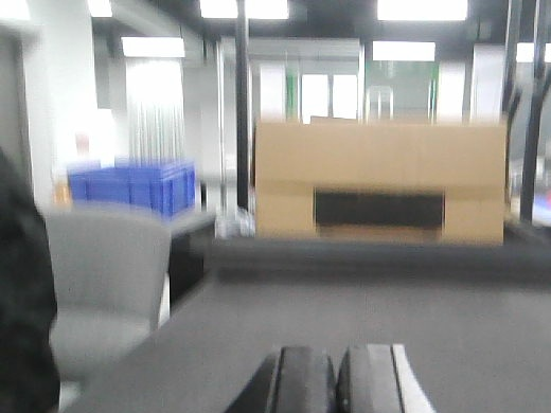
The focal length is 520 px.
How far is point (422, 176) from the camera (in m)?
0.927
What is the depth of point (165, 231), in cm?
112.7
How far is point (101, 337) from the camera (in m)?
1.126
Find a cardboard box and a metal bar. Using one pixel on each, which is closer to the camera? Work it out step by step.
Cardboard box: at (450, 161), depth ≈ 92.3 cm
Metal bar: at (241, 25), depth ≈ 148.4 cm
Comparison: 92.3 < 148.4
Closer: cardboard box
